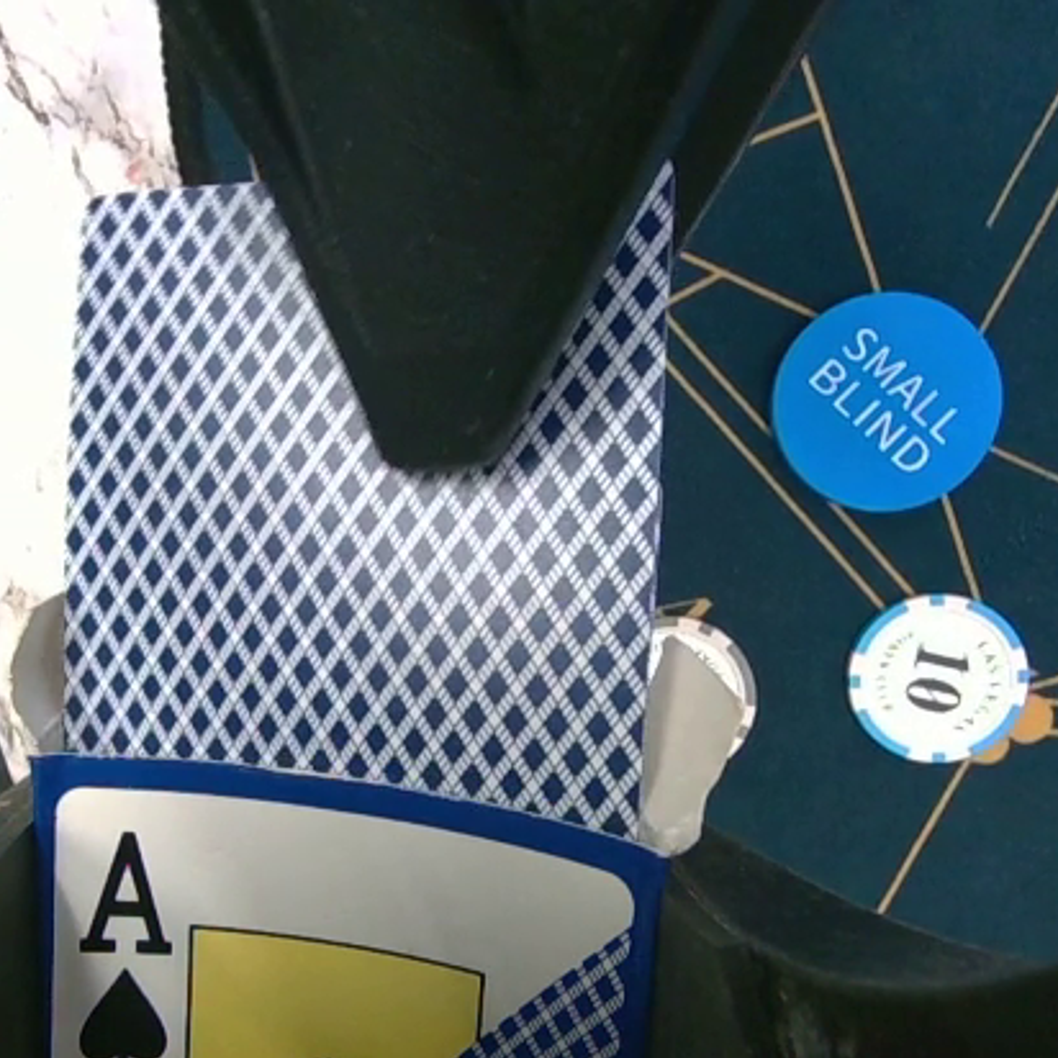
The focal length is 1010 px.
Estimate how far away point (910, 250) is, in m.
0.232
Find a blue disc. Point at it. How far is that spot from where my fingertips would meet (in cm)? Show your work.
Where the fingertips would meet: pixel (346, 755), depth ≈ 14.9 cm
Blue disc: pixel (887, 396), depth ≈ 23.1 cm
Forward = object depth - fingertip depth = 23.1 - 14.9 = 8.2 cm
Right of the fingertips ≈ 12.2 cm
Down from the fingertips ≈ -7.2 cm
Total distance = √(forward² + right² + down²) = √(8.2² + 12.2² + (-7.2)²) = 16.4 cm
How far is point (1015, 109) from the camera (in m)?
0.227
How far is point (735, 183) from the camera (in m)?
0.237
